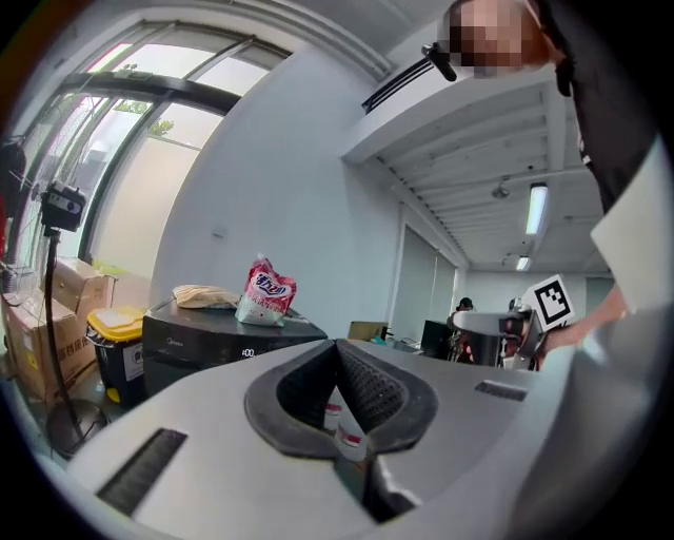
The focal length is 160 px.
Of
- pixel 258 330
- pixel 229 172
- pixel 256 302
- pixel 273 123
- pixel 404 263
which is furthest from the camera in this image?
pixel 404 263

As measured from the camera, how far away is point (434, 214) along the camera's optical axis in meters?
2.703

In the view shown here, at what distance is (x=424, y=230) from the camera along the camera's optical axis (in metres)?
2.810

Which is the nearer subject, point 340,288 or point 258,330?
point 258,330

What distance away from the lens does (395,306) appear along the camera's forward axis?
2347 mm

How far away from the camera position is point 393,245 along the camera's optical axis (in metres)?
2.125

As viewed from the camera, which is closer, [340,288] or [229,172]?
[229,172]

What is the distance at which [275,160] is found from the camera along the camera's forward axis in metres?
1.160

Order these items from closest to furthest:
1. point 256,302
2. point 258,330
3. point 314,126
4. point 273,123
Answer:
point 258,330 → point 256,302 → point 273,123 → point 314,126

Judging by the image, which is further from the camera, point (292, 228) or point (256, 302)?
point (292, 228)

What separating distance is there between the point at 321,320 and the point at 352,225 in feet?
3.367

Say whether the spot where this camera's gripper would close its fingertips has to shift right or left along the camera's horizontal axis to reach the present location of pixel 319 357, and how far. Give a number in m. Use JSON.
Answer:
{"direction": "left", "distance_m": 0.018}

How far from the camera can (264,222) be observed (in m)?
1.144

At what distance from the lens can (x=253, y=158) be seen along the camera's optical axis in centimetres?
105.1

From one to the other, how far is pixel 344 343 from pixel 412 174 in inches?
97.38

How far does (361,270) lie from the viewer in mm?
1763

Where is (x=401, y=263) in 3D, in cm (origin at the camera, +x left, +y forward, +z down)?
(-105.1, 243.6, -5.8)

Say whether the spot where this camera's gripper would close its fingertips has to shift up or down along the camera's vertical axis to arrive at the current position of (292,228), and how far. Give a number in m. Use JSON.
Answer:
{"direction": "up", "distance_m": 0.374}

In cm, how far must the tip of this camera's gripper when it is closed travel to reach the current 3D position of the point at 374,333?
194.8

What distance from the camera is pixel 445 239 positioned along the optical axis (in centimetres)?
311.2

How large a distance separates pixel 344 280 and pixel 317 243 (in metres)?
0.476

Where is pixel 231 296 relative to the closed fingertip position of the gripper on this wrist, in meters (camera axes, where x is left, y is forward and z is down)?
(0.439, 0.469, 0.071)

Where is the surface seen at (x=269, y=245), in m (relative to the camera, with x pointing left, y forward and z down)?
(0.519, 1.170, -0.167)

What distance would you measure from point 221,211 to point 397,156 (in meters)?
1.991

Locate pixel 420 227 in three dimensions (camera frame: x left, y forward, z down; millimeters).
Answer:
(-1578, 2718, -738)

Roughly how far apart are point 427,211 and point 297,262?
8.211 ft

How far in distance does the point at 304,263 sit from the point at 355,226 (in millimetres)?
722
